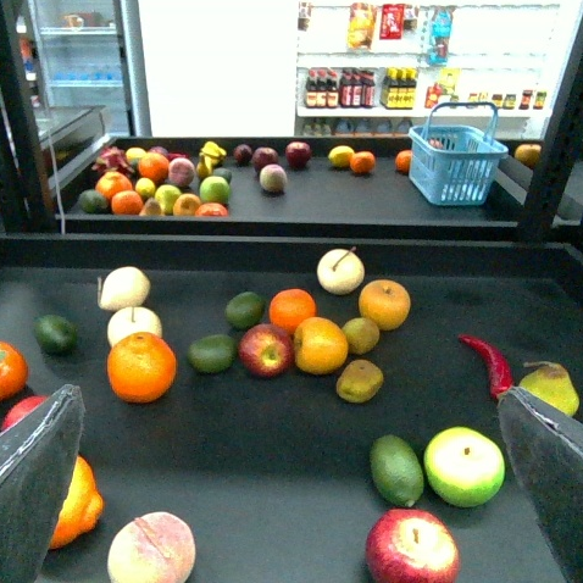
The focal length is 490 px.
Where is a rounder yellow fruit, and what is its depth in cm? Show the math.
Position in the image: (384, 304)
Edge pixels: (362, 287), (406, 318)
Size in pixels = sqrt((406 - 362)^2 + (318 - 287)^2) = 54 px
Real size ≈ 9.3 cm
Distance = focal length * real size / size in pixels = 490 * 9.3 / 54 = 84.4 cm
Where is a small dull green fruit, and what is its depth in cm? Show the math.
Position in the image: (360, 333)
Edge pixels: (356, 317), (368, 352)
Size in pixels = sqrt((368 - 356)^2 + (352 - 317)^2) = 37 px
Real size ≈ 5.9 cm
Distance = focal length * real size / size in pixels = 490 * 5.9 / 37 = 78.1 cm
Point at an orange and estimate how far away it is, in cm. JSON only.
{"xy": [293, 309], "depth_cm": 80.5}
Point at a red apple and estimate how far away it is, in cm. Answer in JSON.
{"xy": [268, 349], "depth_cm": 72.2}
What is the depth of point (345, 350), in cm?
74.0
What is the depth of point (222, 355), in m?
0.74
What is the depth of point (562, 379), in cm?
64.6
